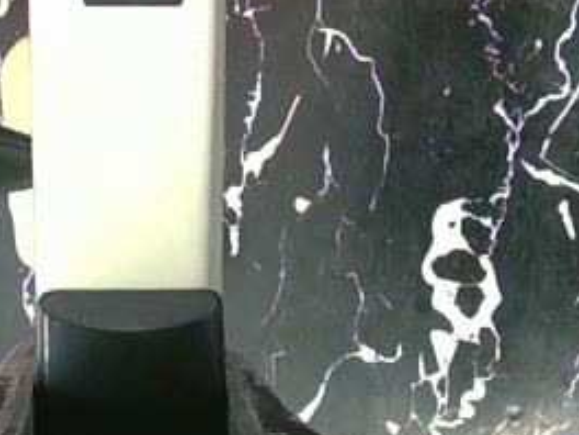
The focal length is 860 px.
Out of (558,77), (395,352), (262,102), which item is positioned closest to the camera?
(558,77)

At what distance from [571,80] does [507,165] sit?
0.097 feet

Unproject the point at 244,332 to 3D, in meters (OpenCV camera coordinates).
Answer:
(-0.018, 0.044, 0.328)

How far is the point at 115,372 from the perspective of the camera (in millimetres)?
117

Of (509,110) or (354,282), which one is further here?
(354,282)

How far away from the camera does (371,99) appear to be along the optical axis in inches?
11.83

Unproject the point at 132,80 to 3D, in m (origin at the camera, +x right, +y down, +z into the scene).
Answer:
(-0.021, -0.019, 0.116)

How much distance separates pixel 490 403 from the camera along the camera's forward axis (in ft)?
0.90

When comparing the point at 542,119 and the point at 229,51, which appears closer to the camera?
the point at 542,119

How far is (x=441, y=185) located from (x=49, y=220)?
0.605 feet

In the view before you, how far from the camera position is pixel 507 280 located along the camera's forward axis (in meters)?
0.27

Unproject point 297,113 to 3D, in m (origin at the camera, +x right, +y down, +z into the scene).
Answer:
(0.002, -0.037, 0.317)

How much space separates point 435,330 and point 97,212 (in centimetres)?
18.4

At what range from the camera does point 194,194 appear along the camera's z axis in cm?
12.0

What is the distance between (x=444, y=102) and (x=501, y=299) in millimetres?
65

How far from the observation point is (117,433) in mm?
118

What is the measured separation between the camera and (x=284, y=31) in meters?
0.32

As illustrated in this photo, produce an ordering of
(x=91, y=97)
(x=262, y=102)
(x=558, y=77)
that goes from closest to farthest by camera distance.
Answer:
1. (x=91, y=97)
2. (x=558, y=77)
3. (x=262, y=102)

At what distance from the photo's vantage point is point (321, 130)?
31.2 cm

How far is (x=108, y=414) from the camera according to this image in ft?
0.39

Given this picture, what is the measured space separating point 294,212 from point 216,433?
0.20 meters

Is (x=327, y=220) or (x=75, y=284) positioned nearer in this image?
(x=75, y=284)
